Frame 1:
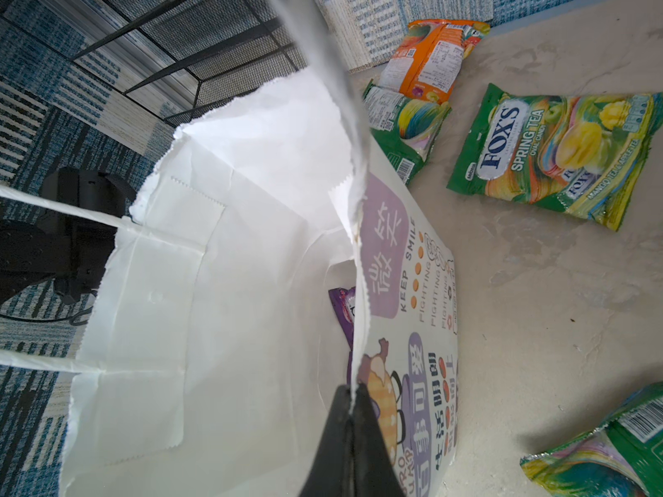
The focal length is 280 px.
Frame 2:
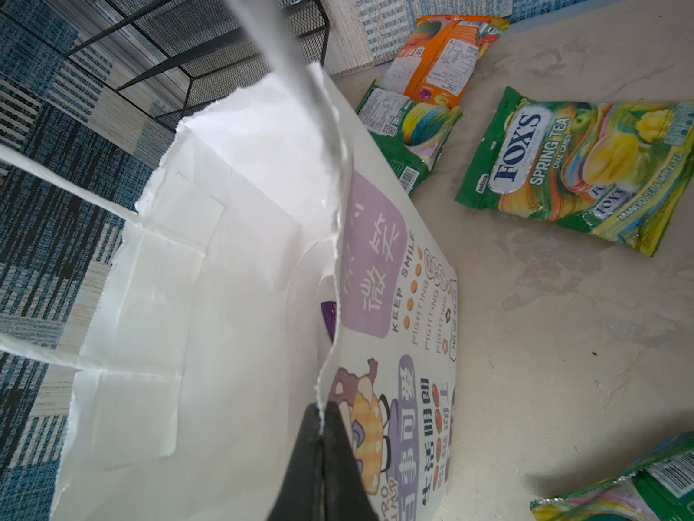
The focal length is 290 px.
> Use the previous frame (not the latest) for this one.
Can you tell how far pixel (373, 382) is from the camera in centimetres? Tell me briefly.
Roughly 10.1 cm.
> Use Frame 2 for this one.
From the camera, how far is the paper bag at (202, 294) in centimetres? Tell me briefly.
About 18.6 cm from the camera.
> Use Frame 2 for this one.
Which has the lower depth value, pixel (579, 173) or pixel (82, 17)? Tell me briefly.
Pixel (579, 173), it seems.
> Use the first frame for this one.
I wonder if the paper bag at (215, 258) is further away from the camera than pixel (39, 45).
nope
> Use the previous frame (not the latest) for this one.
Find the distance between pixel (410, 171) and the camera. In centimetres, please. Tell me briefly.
Its depth is about 36.0 cm.
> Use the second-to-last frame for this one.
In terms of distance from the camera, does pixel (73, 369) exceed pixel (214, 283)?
nope
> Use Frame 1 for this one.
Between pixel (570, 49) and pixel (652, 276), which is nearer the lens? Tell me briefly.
That's pixel (652, 276).
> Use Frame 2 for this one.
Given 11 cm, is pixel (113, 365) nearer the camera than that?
nope
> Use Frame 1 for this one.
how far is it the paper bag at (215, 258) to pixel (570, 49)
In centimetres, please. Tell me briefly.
I get 46.1 cm.
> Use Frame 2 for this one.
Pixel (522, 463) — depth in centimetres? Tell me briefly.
Roughly 27.0 cm from the viewpoint.
